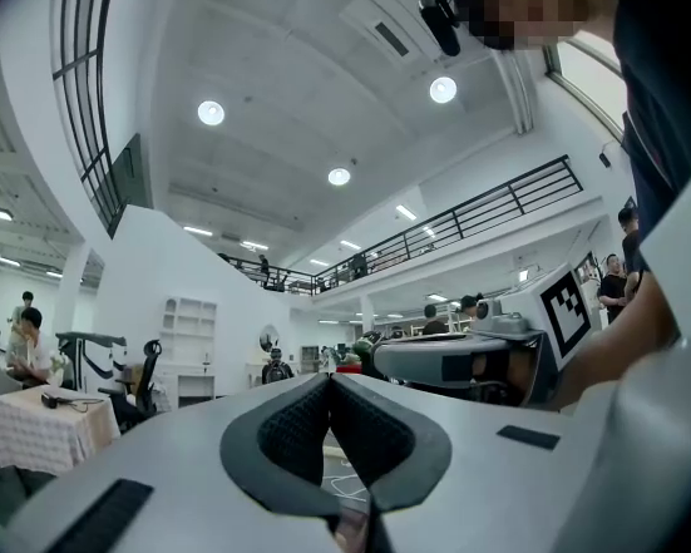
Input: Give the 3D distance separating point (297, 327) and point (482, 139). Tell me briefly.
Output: I'd say 9.49 m.
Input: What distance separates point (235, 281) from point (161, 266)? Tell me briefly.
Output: roughly 1.79 m
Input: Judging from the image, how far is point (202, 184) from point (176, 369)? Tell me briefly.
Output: That's roughly 6.57 m.
